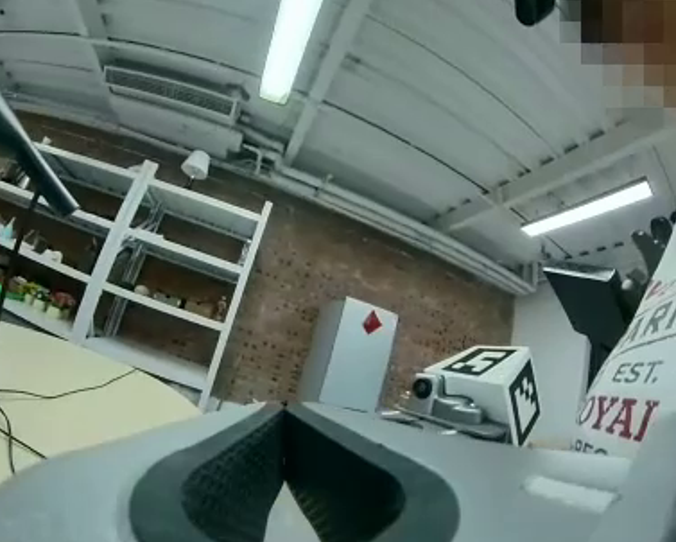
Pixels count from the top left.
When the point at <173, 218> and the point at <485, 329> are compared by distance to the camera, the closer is the point at <173, 218>.
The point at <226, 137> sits 2.07 m from the camera.
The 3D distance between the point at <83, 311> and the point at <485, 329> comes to 4.17 m.
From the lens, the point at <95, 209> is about 1.85 m away.
